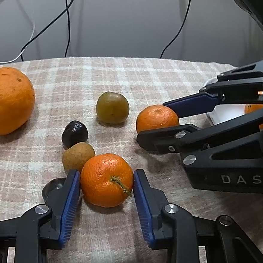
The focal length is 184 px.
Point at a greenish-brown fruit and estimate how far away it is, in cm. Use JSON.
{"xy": [112, 108], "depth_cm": 17.0}
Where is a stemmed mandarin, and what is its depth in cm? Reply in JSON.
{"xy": [105, 178], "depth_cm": 10.9}
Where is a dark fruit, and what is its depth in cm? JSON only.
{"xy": [73, 133], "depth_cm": 15.2}
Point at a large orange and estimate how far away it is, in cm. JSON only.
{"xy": [0, 100], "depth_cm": 13.7}
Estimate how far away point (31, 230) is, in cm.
6.2
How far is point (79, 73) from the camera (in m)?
0.24
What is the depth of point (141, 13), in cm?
37.4
